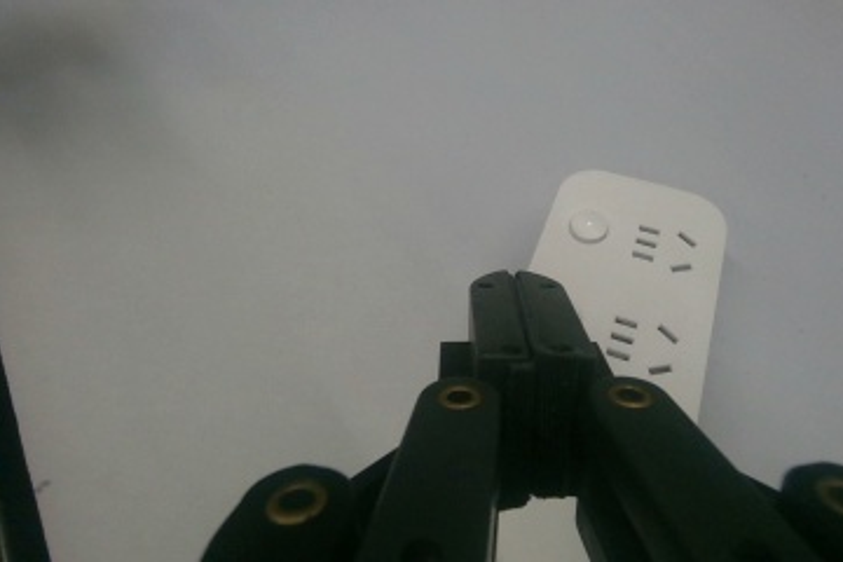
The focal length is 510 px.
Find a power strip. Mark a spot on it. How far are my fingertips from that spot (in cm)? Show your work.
Where the fingertips would meet: pixel (496, 310), depth ≈ 11.2 cm
Power strip: pixel (631, 249), depth ≈ 19.3 cm
Ahead = object depth - fingertip depth = 19.3 - 11.2 = 8.1 cm
Right of the fingertips ≈ 5.8 cm
Down from the fingertips ≈ -1.8 cm
Straight-line distance = sqrt(ahead^2 + right^2 + down^2) = sqrt(8.1^2 + 5.8^2 + (-1.8)^2) = 10.1 cm
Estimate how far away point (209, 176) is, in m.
0.267
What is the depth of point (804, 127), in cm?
27.1
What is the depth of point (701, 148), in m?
0.266
